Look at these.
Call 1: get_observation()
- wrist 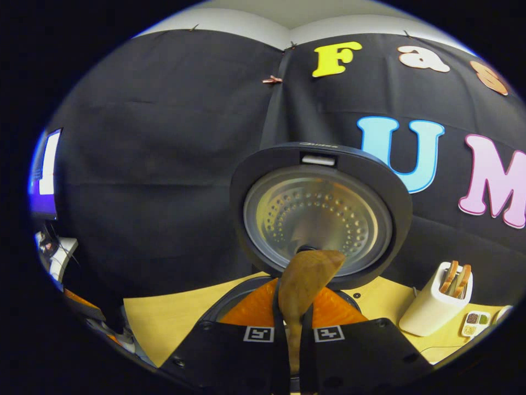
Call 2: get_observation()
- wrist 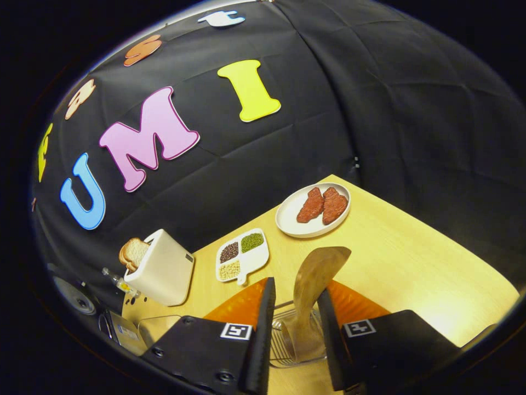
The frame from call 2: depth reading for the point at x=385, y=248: 9.5 in.
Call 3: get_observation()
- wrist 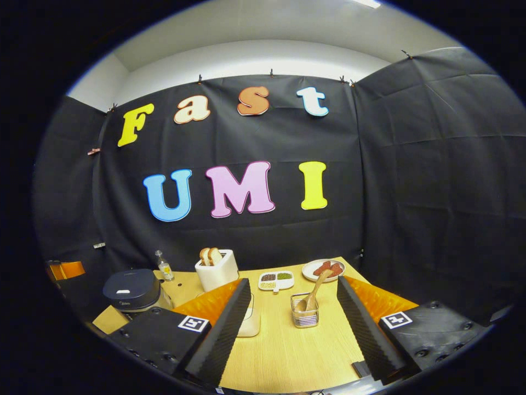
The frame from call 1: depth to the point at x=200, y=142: 35.0 in.
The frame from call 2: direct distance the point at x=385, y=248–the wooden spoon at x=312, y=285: 8.9 in.
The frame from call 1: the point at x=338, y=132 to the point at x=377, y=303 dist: 28.9 in.
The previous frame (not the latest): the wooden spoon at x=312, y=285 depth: 4.1 in.
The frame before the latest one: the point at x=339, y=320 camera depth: 2.5 in.
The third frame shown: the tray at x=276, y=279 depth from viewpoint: 28.1 in.
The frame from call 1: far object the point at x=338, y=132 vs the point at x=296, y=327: The point at x=338, y=132.
